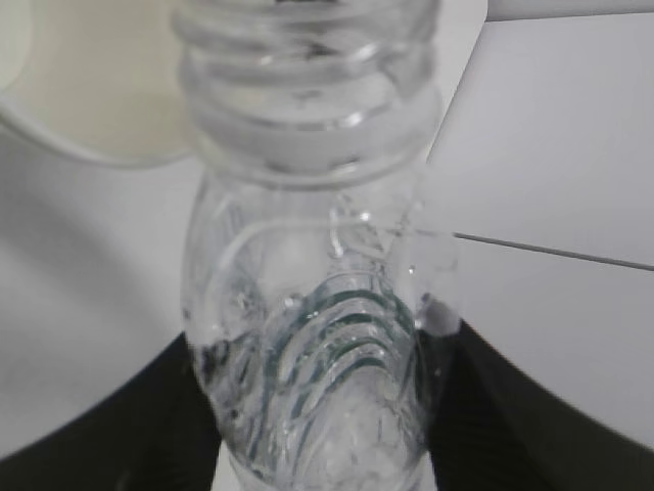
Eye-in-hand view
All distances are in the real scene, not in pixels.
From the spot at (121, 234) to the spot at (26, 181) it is 2.3 in.
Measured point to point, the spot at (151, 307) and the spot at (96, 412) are 9.9 in apart.
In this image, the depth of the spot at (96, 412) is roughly 3.0 in.
